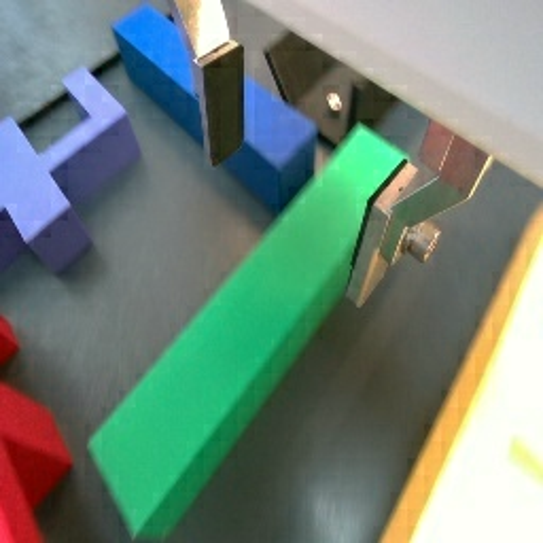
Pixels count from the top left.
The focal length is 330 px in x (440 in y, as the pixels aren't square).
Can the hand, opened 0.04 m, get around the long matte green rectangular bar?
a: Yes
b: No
b: No
